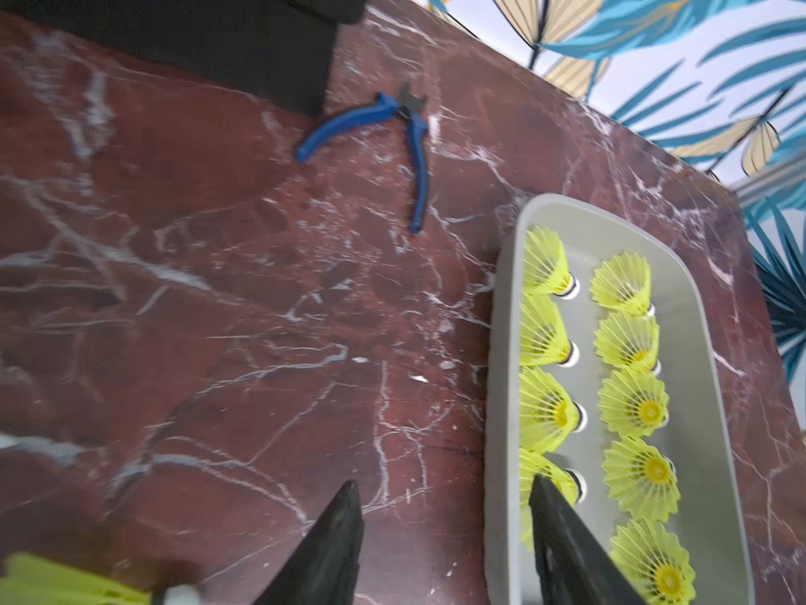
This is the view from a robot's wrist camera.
the neon yellow-green shuttlecock at <640, 471> depth (cm): 32.1
the neon yellow-green shuttlecock at <640, 471> side-to-side offset (cm; use signs: + is right): +18.5
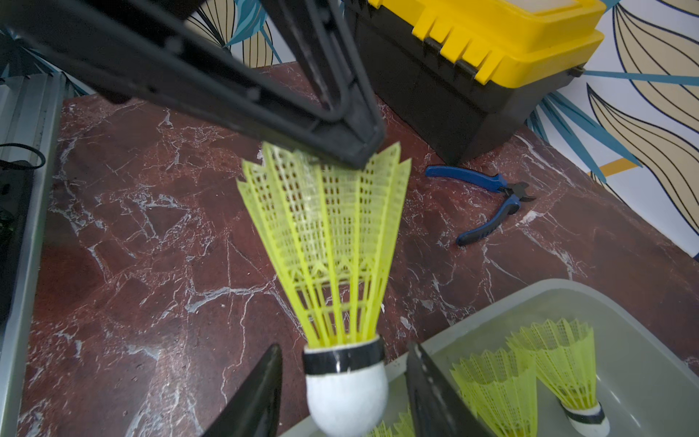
the neon yellow-green shuttlecock at <501, 378> depth (cm): 19.3
the neon yellow-green shuttlecock at <501, 378> side-to-side offset (cm; positive means right): +12.3
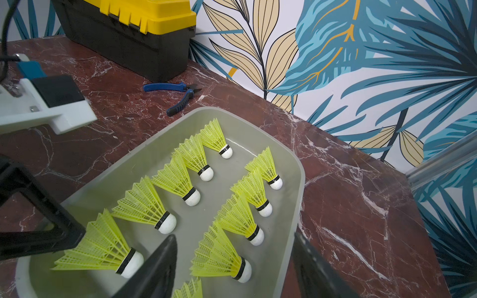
the grey tray at <40, 281> depth (cm): 15.7
the neon yellow-green shuttlecock at <262, 162> side-to-side offset (cm; use signs: + is right): +5.2
